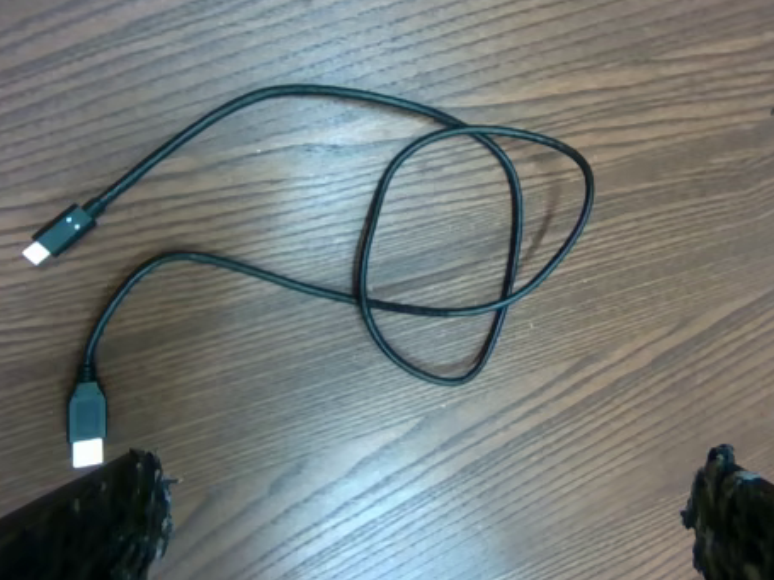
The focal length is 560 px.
Q: 30 cm forward along the gripper axis — would that still leave it short of the plug at [53, 238]? Answer yes or no.
A: No.
Q: How far must I translate sideways so my jaws align with the plug at [53, 238] (cm)? Tell me briefly.
A: Roughly 16.7 cm to the left.
